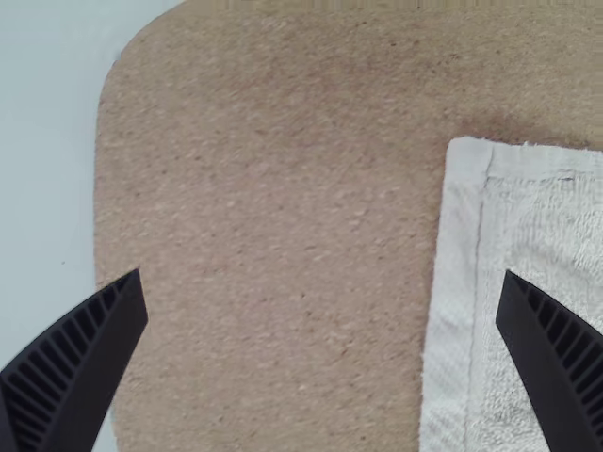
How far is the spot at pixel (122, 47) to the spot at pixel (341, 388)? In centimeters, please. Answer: 13.7 centimetres
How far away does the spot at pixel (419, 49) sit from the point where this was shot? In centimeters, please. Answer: 15.4 centimetres
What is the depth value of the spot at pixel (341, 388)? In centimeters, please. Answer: 14.8 centimetres
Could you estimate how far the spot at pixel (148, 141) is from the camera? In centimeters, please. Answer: 15.7 centimetres
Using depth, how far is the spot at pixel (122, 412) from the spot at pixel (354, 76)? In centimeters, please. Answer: 13.3 centimetres
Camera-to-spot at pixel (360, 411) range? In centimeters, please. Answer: 14.7 centimetres
